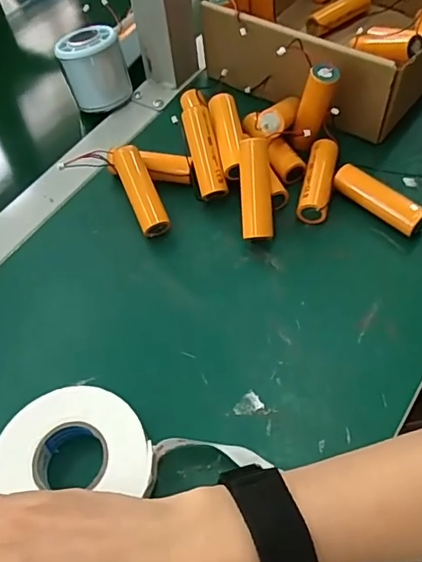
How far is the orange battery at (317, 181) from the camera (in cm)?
40.4
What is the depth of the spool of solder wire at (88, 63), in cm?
48.0
